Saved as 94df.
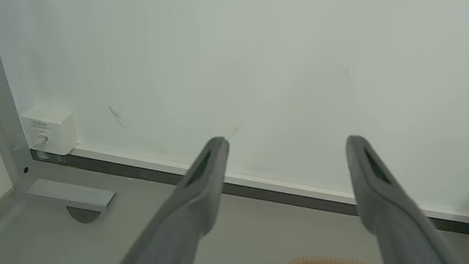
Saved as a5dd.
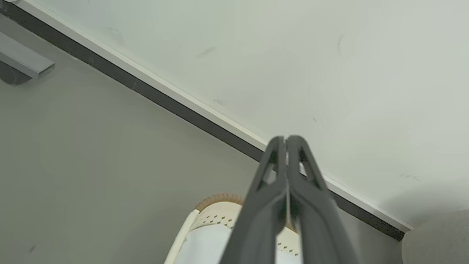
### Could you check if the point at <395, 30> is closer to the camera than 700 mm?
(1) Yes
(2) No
(1) Yes

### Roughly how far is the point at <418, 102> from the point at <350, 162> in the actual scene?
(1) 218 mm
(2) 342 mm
(1) 218 mm

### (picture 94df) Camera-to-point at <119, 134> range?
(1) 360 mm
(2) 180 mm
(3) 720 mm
(3) 720 mm

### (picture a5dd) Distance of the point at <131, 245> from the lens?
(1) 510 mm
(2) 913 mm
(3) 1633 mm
(1) 510 mm

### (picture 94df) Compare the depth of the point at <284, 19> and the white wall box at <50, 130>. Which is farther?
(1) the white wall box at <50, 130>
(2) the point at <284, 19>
(1) the white wall box at <50, 130>

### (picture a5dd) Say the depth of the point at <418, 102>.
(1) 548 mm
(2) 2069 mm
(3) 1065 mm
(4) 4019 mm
(1) 548 mm

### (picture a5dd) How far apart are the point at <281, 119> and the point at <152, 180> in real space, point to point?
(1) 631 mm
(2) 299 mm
(2) 299 mm

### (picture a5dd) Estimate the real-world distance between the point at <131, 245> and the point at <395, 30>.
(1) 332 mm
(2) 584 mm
(2) 584 mm

